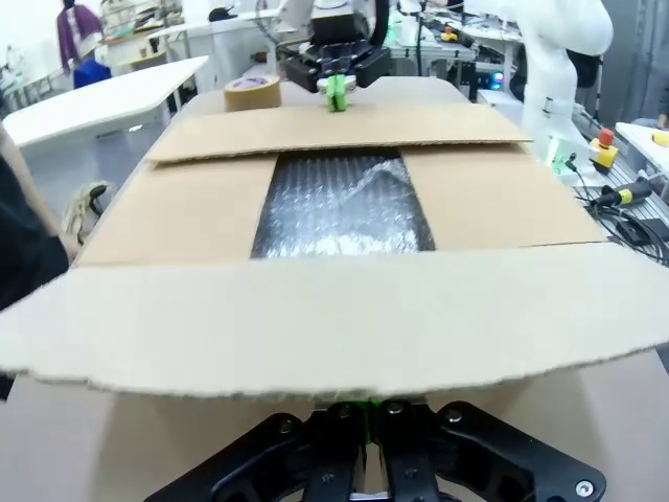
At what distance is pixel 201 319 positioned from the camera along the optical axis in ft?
0.447

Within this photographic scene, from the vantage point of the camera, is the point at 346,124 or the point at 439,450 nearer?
the point at 439,450

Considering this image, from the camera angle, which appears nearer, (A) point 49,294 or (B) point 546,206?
(A) point 49,294

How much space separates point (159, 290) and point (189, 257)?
4.6 centimetres

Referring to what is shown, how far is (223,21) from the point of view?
267.1 cm

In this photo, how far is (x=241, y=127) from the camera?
347 millimetres

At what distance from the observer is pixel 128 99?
94.2 centimetres

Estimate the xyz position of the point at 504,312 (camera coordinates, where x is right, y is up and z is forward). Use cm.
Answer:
(6.3, -2.1, 12.8)

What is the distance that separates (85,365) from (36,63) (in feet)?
17.500

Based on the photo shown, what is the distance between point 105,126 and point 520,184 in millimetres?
1035

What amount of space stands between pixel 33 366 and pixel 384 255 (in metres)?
0.171

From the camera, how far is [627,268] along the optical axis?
0.514 ft

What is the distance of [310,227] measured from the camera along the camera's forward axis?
0.235 metres

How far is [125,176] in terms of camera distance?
2337 millimetres

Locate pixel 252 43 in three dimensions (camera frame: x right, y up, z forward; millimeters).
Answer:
(-802, 2144, 3373)

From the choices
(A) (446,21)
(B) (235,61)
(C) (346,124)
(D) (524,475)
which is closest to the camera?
(D) (524,475)

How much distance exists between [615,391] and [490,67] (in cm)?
269.0

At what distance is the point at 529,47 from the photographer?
2.070 feet

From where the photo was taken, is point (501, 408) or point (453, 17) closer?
point (501, 408)

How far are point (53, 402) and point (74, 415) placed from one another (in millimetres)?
31

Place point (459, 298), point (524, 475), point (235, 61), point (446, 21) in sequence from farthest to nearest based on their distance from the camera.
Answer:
point (235, 61) > point (446, 21) > point (459, 298) > point (524, 475)

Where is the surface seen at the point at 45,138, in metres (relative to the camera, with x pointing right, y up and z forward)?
(-0.839, 0.341, 0.846)

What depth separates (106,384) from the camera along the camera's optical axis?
0.091 m
